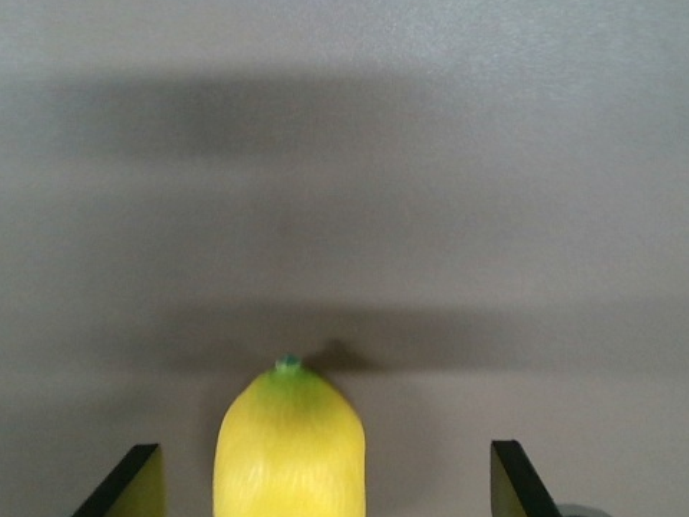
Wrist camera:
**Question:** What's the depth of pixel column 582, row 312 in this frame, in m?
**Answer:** About 0.22 m

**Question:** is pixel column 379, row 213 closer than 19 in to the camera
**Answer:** Yes

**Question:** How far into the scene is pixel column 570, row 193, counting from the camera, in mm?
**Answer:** About 202 mm

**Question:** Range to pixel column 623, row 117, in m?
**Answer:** About 0.19 m

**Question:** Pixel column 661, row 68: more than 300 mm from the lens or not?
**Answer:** No

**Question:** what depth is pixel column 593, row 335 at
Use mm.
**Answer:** About 220 mm

